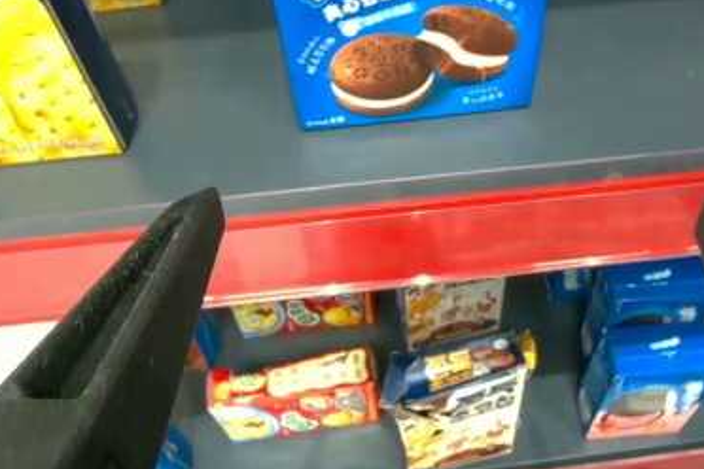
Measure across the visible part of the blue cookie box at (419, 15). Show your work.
True size: about 10.7 cm
Edge pixels: (277, 15), (544, 15)
Apparent size = 544 - 277 = 267 px
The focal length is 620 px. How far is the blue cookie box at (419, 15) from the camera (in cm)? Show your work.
Distance = focal length * true size / apparent size = 620 * 10.7 / 267 = 24.8 cm
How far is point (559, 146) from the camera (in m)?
0.28
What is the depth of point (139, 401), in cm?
8.7
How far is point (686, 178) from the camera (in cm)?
27.1
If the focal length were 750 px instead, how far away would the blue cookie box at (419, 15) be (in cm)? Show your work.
Distance = focal length * true size / apparent size = 750 * 10.7 / 267 = 30.1 cm
